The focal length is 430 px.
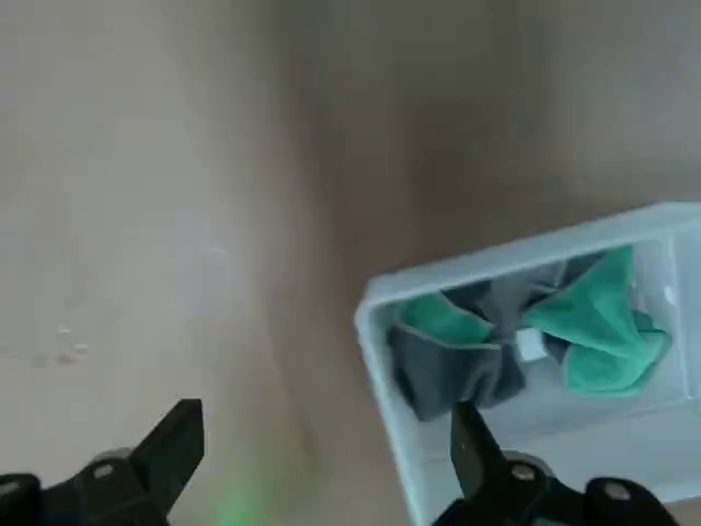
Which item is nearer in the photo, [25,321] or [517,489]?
[517,489]

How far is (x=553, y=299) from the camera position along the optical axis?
0.394 meters

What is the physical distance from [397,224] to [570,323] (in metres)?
0.181

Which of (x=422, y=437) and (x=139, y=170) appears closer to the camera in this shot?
(x=139, y=170)

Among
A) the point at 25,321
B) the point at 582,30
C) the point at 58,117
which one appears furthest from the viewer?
the point at 25,321

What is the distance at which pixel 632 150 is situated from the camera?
15.12 inches

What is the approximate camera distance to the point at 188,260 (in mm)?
420

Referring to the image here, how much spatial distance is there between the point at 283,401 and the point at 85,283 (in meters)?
0.237

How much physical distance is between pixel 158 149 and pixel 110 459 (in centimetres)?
35.1

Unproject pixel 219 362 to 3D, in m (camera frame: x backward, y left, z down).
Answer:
(-0.452, 0.141, 0.099)

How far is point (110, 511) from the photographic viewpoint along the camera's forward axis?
0.078 meters

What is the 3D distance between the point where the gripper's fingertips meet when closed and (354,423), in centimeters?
33.6

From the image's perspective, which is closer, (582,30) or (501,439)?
(582,30)

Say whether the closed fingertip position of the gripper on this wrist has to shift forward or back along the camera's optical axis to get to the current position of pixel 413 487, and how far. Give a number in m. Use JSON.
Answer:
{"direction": "forward", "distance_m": 0.217}

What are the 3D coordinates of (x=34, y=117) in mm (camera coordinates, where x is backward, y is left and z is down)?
(-383, 289, -138)

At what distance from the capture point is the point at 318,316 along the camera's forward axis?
0.434 meters

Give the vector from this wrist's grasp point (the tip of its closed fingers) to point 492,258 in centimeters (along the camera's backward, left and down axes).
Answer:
(-22.3, -13.3, -6.1)

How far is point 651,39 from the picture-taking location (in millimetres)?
359

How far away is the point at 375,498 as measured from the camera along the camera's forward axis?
49.8 centimetres

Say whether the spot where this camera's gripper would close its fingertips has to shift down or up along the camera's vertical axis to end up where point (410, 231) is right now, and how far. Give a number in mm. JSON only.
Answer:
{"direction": "up", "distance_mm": 86}

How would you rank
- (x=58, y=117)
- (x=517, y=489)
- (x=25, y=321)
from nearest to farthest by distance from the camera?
(x=517, y=489)
(x=58, y=117)
(x=25, y=321)

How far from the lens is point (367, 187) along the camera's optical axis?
0.397m

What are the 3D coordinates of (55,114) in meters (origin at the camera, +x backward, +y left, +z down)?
(-0.382, 0.270, -0.140)

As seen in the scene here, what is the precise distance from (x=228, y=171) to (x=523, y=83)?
10.85 inches

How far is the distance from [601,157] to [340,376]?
33.2 cm

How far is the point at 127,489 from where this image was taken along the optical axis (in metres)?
0.089

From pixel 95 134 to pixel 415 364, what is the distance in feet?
1.188
